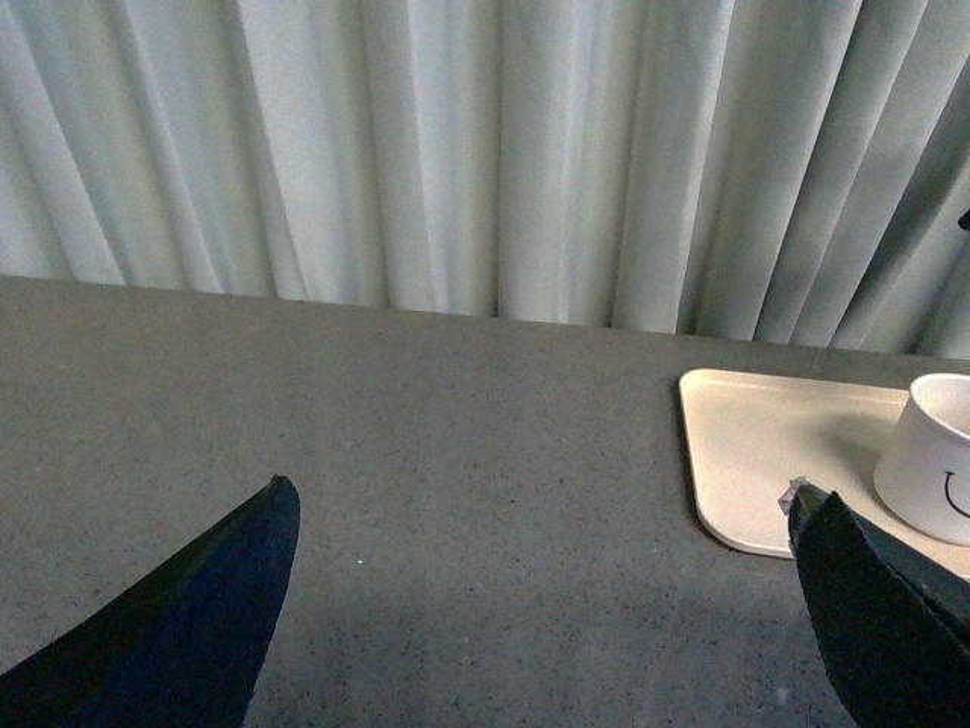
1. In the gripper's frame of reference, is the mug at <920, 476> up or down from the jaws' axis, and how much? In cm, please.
Down 19.6 centimeters.
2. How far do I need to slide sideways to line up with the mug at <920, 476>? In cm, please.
Right 28.9 centimeters.
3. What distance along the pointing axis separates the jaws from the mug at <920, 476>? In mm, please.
~240 millimeters.
